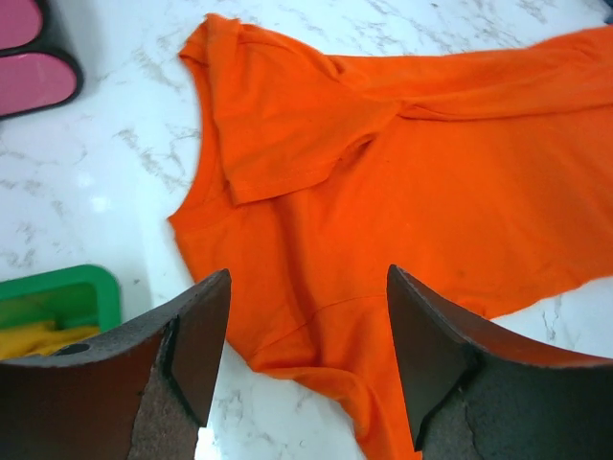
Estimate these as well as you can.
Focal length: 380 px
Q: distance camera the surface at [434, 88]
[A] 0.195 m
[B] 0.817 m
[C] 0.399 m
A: C
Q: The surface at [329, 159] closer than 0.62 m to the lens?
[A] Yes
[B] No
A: A
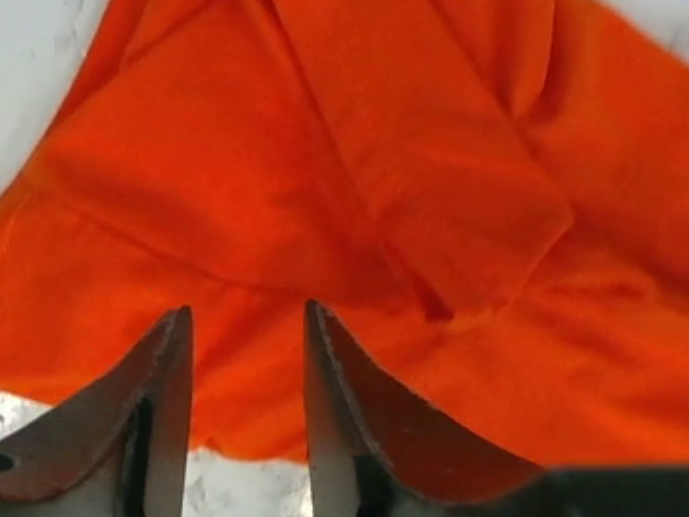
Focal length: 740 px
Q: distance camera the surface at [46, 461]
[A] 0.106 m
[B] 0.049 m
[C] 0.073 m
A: C
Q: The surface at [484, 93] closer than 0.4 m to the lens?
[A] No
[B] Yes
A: B
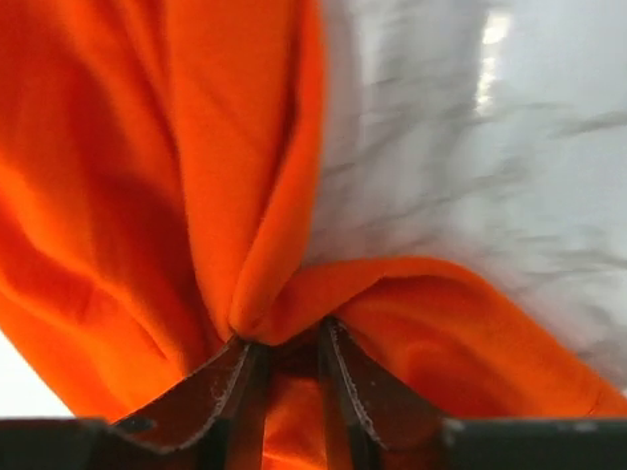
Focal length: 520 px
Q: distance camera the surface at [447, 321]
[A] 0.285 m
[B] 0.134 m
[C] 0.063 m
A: B
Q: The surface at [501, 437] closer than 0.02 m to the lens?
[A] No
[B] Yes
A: A
